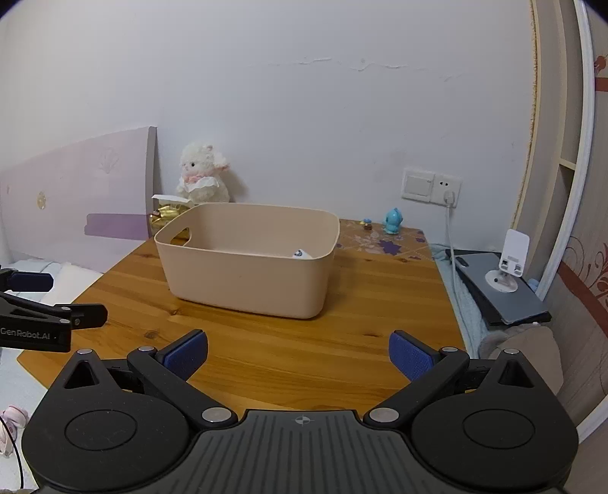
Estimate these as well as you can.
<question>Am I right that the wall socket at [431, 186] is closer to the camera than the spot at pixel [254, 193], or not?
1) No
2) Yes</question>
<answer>2</answer>
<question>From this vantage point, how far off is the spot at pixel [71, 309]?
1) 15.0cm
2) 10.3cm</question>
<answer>1</answer>
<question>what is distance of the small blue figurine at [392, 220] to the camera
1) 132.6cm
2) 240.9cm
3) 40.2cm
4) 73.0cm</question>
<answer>4</answer>
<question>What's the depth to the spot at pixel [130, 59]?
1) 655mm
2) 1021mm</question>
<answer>1</answer>
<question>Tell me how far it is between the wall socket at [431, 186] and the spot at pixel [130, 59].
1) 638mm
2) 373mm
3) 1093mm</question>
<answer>3</answer>
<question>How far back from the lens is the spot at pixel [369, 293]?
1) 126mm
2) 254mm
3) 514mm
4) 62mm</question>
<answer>3</answer>
